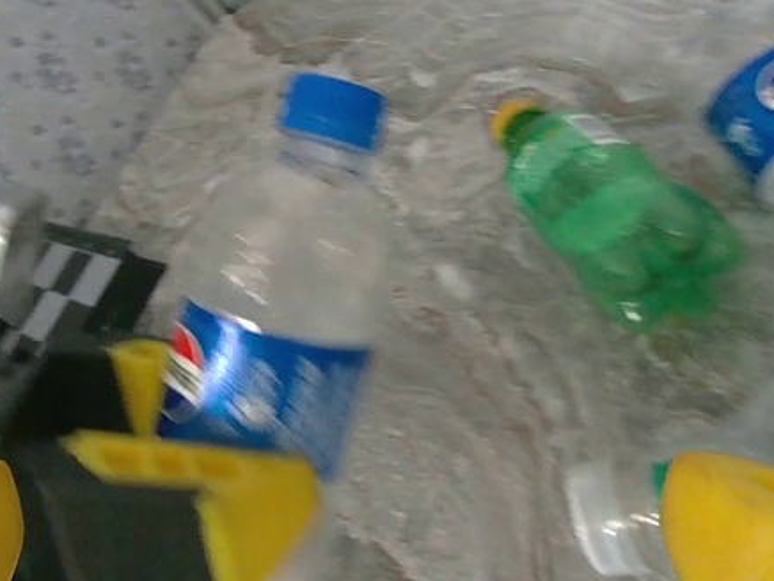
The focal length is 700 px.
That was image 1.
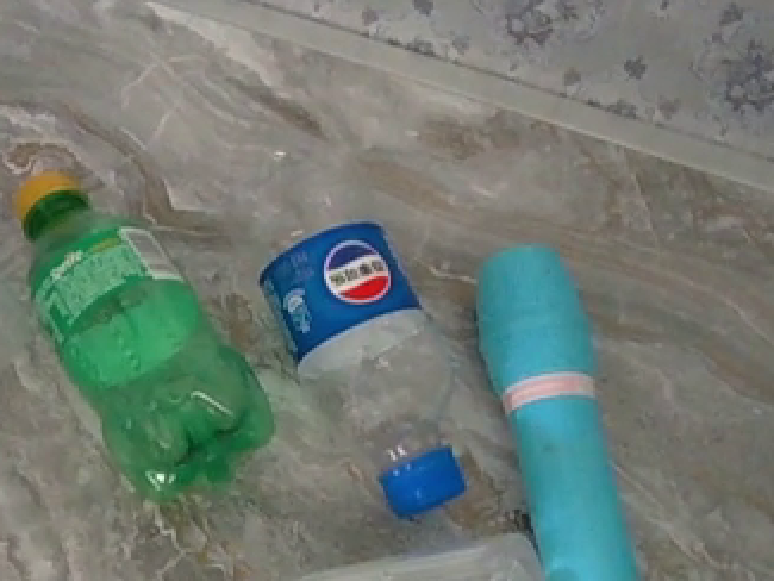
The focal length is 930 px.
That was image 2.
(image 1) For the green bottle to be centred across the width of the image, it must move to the left.
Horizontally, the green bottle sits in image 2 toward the left.
